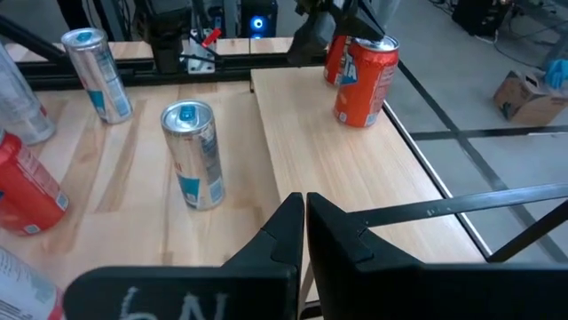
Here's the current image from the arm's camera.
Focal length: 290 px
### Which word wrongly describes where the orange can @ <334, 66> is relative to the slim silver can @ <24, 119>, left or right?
left

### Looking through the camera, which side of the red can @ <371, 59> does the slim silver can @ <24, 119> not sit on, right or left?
right

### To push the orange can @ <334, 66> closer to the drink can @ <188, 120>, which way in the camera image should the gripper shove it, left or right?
left

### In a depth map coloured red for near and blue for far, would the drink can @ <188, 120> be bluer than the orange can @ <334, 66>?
no

